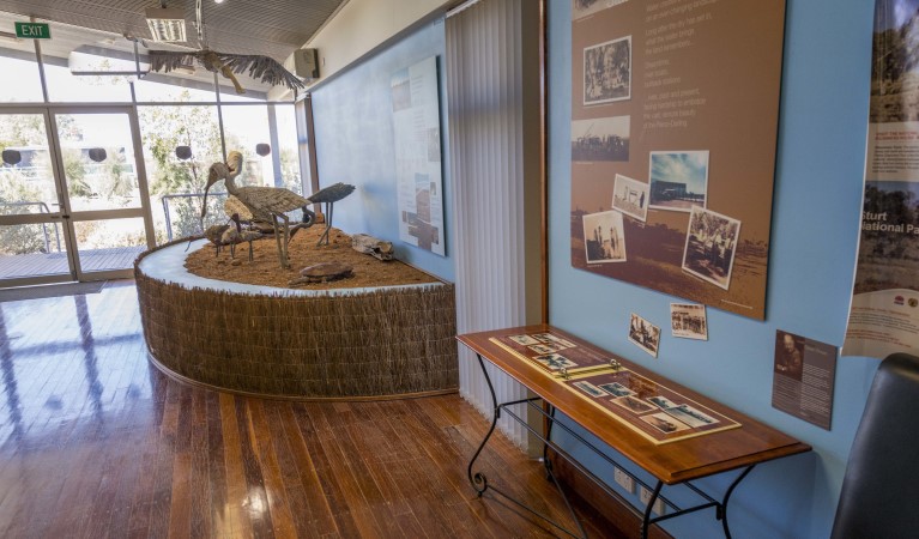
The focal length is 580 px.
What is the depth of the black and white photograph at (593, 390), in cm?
193.5
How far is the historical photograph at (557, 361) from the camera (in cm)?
221.5
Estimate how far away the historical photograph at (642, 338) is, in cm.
215.0
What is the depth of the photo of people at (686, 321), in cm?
193.1
